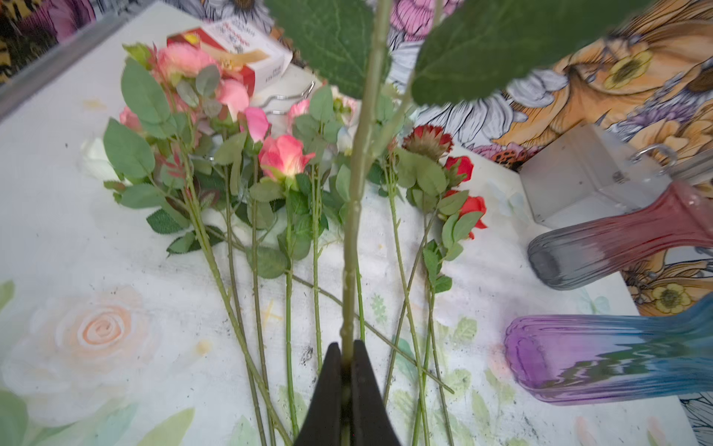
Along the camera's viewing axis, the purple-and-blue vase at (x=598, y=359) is 28.3 centimeters out.
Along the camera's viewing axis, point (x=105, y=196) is 26.3 centimeters out.
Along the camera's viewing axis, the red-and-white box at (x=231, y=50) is 37.7 centimeters out.
